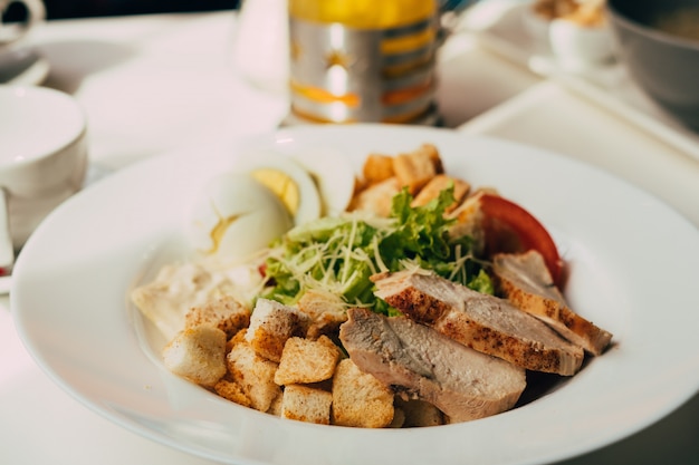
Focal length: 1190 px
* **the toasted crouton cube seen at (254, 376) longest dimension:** 1.1 in
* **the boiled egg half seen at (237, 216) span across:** 1.6 in
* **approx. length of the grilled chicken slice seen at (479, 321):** 3.6 in
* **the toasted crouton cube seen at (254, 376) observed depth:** 18.7 in
